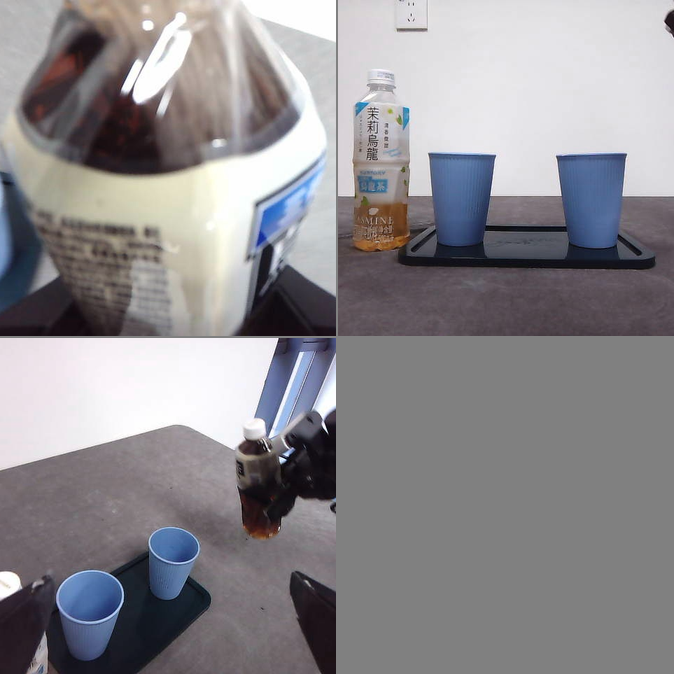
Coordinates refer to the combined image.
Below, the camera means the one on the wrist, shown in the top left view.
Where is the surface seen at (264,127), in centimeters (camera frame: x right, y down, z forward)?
(7.0, -3.0, 22.6)

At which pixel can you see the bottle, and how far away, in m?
(172, 176), 0.061 m

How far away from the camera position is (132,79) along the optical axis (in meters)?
0.130

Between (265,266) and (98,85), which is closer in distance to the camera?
(265,266)

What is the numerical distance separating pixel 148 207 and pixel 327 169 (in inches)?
17.93

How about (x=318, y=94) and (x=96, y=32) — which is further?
(x=318, y=94)

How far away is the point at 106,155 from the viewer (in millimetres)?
98

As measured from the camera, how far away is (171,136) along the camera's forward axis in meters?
0.118

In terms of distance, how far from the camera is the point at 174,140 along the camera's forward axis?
0.382 ft

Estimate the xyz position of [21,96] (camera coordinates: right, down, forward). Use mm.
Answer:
(-170, -84, 374)

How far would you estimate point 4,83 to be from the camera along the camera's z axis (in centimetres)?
37.8

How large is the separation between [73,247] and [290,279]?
0.058 metres

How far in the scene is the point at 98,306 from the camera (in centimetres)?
7.7

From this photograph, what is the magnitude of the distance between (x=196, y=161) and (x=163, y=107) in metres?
0.026

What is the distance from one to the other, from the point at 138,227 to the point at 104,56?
0.382ft

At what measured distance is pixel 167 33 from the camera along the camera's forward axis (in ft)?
0.610

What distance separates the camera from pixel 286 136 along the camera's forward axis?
256 millimetres

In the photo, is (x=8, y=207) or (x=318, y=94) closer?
(x=8, y=207)
